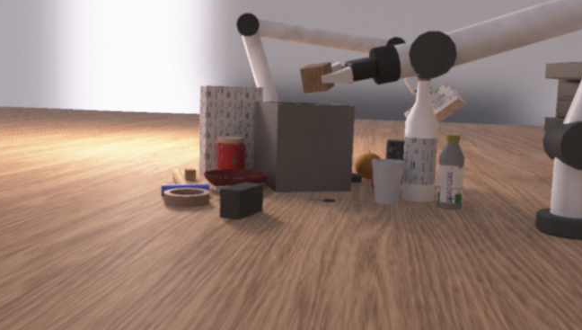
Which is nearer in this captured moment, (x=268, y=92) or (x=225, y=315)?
(x=225, y=315)

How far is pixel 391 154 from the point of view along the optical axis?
5.047 feet

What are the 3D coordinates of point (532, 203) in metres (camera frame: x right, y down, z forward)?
(0.578, 0.092, 1.312)

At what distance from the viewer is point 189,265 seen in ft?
2.504

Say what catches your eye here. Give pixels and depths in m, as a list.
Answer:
- jar (231,153): 1.514 m
- bottle (450,174): 1.199 m
- box (241,200): 1.046 m
- cube (314,77): 1.035 m

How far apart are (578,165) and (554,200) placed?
8.6 centimetres

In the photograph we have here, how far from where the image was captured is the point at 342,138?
137.6 centimetres

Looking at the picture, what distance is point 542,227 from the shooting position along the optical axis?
1.019 m

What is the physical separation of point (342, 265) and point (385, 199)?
48.5 centimetres

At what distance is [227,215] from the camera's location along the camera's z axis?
1.054 metres

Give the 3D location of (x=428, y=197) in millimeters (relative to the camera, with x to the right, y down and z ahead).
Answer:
(327, 76, 1294)

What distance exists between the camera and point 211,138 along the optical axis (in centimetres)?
157.4

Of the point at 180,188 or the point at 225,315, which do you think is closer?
the point at 225,315

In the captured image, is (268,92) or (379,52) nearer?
(379,52)

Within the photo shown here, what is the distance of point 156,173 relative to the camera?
5.204 feet

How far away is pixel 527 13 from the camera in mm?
994

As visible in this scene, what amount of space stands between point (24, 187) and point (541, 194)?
4.308ft

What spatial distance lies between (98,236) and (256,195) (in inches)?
12.79
